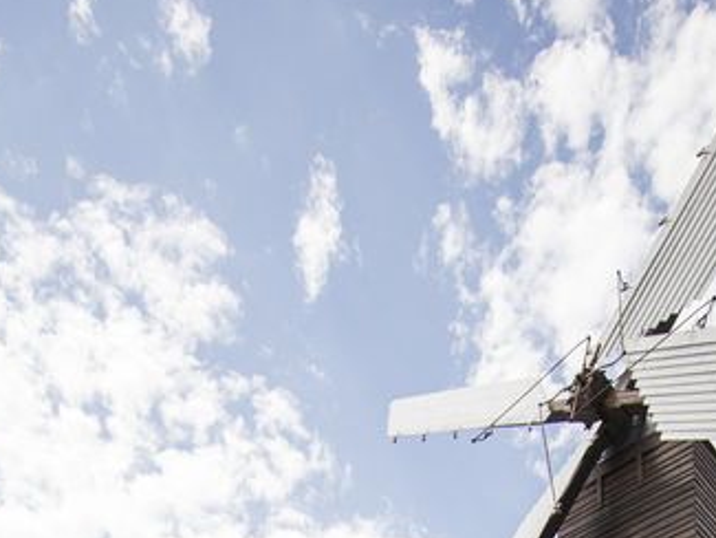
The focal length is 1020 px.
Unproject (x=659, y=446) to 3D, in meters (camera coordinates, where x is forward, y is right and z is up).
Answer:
(16.15, 4.88, -2.86)

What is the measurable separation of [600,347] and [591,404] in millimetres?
1154

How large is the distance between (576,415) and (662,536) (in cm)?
268

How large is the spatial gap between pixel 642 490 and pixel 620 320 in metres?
3.10

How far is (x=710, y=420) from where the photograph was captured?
13.8m

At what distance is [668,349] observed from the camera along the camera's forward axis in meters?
15.0

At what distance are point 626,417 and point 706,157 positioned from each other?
4.96 meters

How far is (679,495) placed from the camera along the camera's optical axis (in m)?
15.3

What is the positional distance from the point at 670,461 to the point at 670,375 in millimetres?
1791

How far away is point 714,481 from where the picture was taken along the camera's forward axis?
15.9 m

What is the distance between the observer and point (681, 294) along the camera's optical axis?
1686 cm

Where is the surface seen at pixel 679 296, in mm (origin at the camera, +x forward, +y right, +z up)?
(16870, 5388, -465)

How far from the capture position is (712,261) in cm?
1678

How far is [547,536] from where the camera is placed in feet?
54.4

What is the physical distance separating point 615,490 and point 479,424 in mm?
3488

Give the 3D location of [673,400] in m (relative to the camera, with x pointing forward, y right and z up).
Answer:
(14.59, 4.59, -1.91)

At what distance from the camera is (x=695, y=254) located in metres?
17.2

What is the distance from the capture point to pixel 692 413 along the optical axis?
14.2 m
